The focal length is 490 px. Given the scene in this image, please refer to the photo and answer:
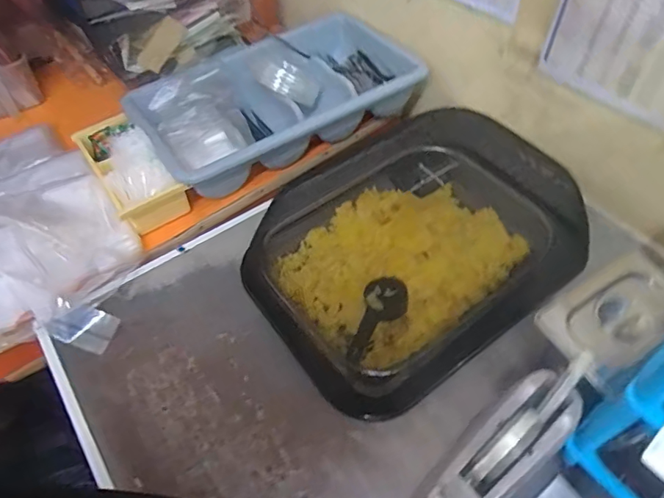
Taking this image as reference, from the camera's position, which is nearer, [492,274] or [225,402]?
[225,402]

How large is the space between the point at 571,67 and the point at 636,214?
0.243 m

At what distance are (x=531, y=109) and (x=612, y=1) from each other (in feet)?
0.645

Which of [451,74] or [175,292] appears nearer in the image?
[175,292]

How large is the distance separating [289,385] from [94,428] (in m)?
0.229

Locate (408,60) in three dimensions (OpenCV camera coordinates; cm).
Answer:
(15.2, -37.6, 98.3)

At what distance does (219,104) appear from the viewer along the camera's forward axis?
839 millimetres

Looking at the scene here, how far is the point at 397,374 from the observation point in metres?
0.583

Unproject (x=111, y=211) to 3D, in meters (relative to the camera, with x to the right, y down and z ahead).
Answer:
(-0.312, -0.053, 0.697)

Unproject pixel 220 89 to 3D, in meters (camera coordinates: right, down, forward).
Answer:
(-0.195, -0.278, 0.861)

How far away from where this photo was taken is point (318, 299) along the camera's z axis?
2.105 ft

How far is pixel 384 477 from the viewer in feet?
1.765

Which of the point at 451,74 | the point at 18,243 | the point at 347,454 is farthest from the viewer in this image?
the point at 451,74

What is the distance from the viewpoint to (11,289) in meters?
0.620

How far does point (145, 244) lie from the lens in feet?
2.460

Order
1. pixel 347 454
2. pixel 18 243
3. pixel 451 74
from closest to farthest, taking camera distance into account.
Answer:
pixel 347 454 → pixel 18 243 → pixel 451 74

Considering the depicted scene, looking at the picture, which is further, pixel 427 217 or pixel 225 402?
pixel 427 217

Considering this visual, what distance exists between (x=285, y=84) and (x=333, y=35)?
0.626 ft

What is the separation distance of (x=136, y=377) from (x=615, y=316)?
567mm

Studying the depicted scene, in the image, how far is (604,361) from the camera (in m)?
0.528

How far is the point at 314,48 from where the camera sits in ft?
3.162

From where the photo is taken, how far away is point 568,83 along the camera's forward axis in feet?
2.391

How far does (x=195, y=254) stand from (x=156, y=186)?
0.399 ft
